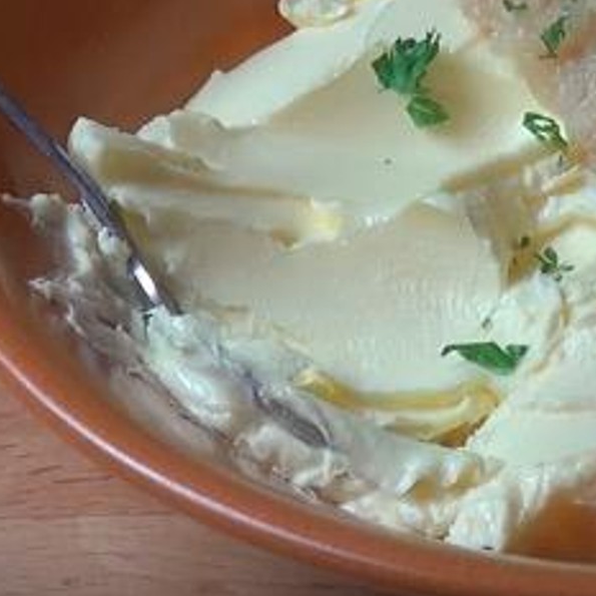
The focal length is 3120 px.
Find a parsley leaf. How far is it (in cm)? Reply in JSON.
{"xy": [411, 76], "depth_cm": 44.0}
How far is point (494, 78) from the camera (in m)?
0.444
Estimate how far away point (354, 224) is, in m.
0.423
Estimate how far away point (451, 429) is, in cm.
40.6
